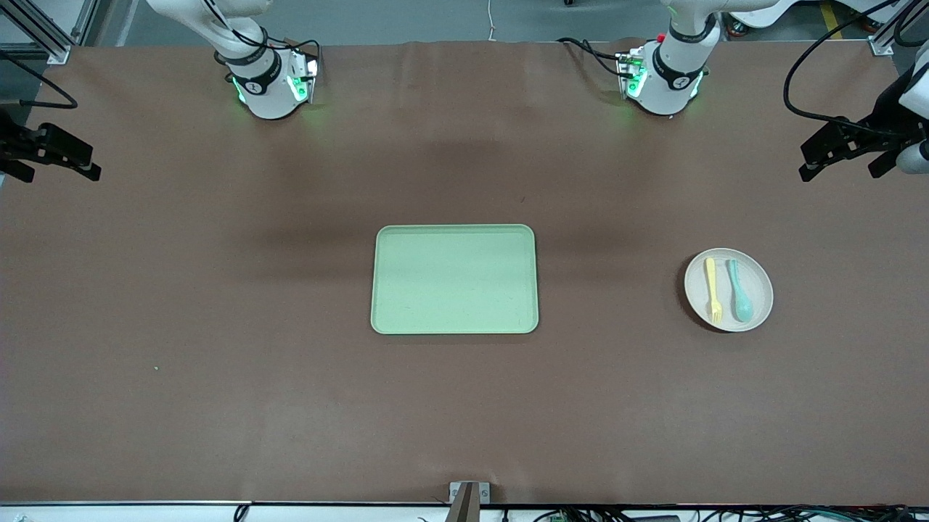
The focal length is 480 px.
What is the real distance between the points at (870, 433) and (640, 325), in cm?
49.6
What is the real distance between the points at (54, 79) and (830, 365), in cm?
213.4
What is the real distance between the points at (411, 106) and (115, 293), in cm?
86.4
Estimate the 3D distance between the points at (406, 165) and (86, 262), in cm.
81.0
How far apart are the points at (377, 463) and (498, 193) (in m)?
0.685
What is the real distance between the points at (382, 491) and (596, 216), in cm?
79.1
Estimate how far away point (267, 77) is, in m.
1.183
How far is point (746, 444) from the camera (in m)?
0.994
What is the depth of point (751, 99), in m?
1.308
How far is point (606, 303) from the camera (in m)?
1.104
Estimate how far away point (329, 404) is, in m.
1.038
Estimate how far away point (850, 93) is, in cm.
130.2
